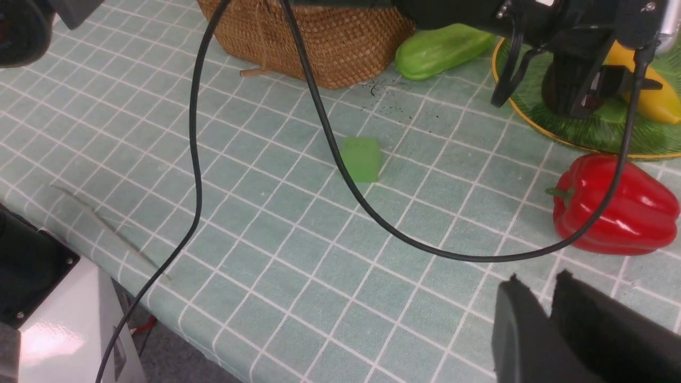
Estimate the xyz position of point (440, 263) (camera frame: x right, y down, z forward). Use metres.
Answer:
(0.082, 0.058, 0.444)

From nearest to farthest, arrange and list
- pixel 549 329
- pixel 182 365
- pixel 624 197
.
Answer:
pixel 549 329
pixel 624 197
pixel 182 365

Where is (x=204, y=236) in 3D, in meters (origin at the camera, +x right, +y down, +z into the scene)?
(-0.158, 0.039, 0.521)

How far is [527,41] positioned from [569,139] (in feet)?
0.51

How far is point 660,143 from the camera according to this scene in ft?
1.48

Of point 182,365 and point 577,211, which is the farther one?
point 182,365

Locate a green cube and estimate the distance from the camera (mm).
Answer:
(362, 158), 485 mm

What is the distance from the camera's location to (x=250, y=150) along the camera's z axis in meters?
0.57

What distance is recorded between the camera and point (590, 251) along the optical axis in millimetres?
409

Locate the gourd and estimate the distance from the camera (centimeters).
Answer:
(441, 47), 53.0 centimeters

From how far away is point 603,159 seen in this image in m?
0.39

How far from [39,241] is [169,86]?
0.26m

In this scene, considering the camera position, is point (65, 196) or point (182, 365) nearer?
point (65, 196)

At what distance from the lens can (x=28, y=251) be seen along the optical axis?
507mm

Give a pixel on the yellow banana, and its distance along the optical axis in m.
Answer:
(651,100), 0.454 m

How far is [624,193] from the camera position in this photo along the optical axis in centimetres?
37.1

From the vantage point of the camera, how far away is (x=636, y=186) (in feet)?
1.22

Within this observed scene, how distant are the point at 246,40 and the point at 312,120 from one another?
13.8 centimetres

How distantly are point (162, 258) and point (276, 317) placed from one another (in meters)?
0.16

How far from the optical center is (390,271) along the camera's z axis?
451 mm
